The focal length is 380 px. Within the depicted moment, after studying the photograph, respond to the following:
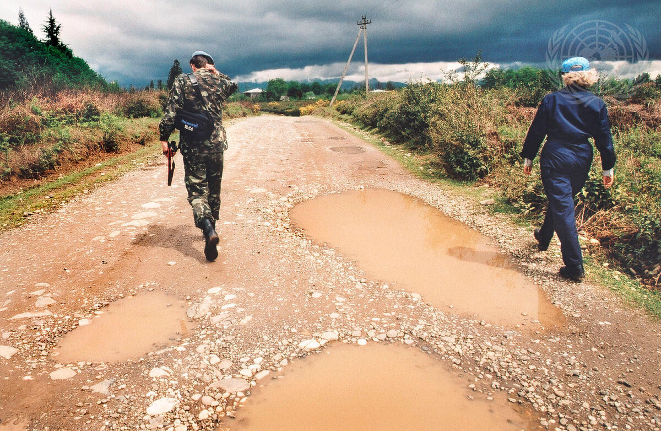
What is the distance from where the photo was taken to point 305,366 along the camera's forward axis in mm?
2422

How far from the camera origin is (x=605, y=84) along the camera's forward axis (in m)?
9.54

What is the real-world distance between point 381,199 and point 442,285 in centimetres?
289

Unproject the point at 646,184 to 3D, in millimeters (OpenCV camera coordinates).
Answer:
(3832, -371, 4551)

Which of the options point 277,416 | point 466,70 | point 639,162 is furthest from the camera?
point 466,70

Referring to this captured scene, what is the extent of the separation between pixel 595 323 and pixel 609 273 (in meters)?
1.09

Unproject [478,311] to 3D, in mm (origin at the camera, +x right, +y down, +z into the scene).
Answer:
(1213, 789, 3078)

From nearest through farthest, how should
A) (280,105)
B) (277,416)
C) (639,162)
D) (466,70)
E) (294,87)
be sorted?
1. (277,416)
2. (639,162)
3. (466,70)
4. (280,105)
5. (294,87)

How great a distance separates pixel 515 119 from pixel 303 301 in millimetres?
6933

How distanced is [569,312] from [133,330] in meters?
3.42

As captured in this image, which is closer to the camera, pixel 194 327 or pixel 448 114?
pixel 194 327

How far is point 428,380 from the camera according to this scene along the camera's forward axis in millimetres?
2332

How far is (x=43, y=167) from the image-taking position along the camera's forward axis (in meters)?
7.11

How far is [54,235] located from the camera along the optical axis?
14.4 feet

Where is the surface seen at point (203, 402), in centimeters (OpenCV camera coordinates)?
(-71, 105, 211)

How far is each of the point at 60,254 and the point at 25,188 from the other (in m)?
3.61

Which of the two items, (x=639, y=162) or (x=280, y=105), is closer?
(x=639, y=162)

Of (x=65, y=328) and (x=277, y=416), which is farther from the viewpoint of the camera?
(x=65, y=328)

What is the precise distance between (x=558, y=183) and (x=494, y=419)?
8.20 feet

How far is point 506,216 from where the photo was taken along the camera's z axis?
5273 mm

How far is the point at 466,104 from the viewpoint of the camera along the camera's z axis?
27.9 ft

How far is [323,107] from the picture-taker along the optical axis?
3394 centimetres

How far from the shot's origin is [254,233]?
455 centimetres
